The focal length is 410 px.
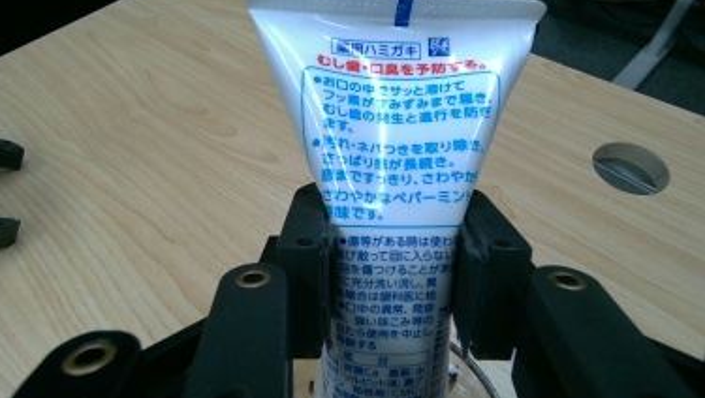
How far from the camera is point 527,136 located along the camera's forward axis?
312mm

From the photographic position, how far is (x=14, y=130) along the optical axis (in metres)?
0.355

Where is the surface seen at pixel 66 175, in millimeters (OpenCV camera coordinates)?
(-224, -18, 319)

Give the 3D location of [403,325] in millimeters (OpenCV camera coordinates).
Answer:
(11, 27, 87)

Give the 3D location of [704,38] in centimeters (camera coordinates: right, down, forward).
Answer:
(120.1, -54.9, 138.9)

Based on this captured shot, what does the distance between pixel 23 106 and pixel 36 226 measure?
156 mm

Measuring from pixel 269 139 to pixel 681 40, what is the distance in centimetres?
168.0

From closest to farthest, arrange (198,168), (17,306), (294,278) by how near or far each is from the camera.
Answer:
(294,278)
(17,306)
(198,168)

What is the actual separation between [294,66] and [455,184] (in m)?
0.043

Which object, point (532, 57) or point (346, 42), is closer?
point (346, 42)

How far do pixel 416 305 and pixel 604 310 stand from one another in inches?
1.38

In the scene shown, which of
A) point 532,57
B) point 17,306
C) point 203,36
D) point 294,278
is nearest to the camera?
point 294,278

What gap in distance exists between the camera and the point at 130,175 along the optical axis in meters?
0.314

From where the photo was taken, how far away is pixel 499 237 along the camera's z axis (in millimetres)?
80

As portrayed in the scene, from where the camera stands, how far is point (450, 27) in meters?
0.087

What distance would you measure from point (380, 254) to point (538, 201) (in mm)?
225

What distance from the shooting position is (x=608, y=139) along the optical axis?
0.998 feet

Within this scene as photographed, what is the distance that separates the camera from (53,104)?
374 millimetres

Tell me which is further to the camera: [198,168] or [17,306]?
[198,168]

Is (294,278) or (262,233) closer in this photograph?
(294,278)

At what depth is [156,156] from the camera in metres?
0.324

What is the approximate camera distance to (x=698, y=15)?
4.799 feet

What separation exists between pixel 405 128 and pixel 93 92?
0.397 meters
